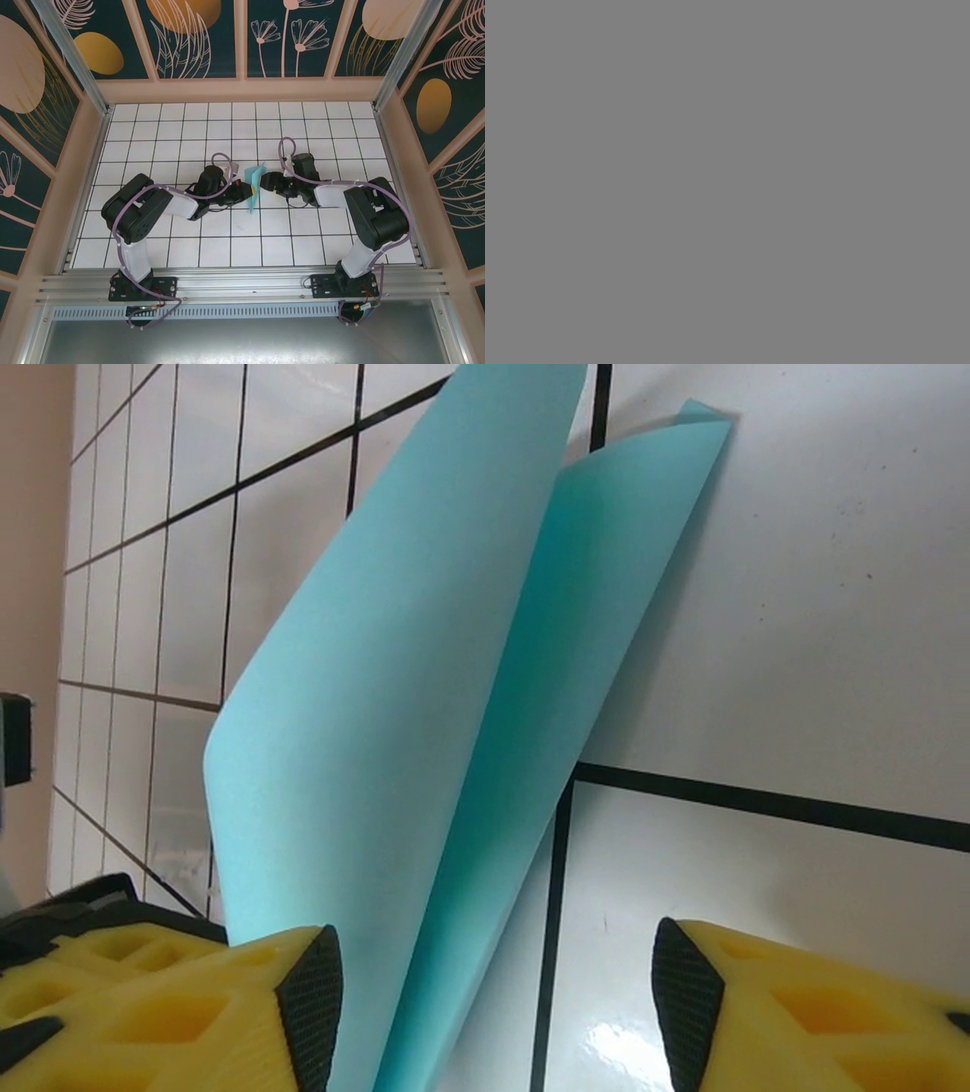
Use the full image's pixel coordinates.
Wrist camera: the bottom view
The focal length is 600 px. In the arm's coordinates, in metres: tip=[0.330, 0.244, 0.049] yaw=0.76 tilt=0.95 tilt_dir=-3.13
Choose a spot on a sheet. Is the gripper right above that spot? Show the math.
Sheet: pixel (411, 744)
Going straight down, the gripper lands at: (631, 922)
Gap right in the picture ≈ -0.022 m
Gap up in the picture ≈ 0.035 m
Picture right, in the arm's axes = (cos(yaw), sin(yaw)) = (cos(0.76), sin(0.76)) = (0.725, 0.689)
Picture up, in the arm's axes = (-sin(yaw), cos(yaw)) = (-0.689, 0.725)
Move = gap right * picture right + gap up * picture up = -0.022 * (0.725, 0.689) + 0.035 * (-0.689, 0.725) = (-0.040, 0.010) m
Goal = tip + move = (0.330, 0.244) + (-0.040, 0.010) = (0.290, 0.254) m
Distance to move = sqrt((-0.040)^2 + 0.010^2) = 0.041 m
Lined up (within 0.02 m)? 0.041 >= 0.02, so no
